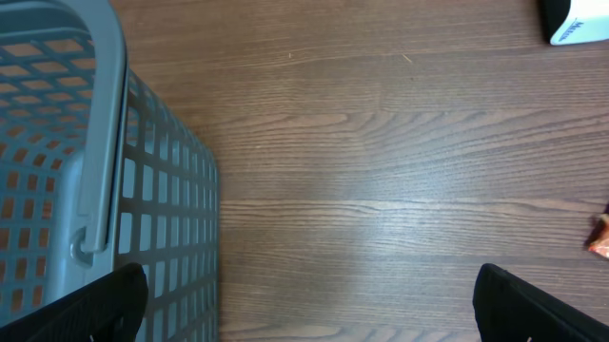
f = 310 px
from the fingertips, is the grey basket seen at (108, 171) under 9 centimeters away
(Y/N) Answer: N.
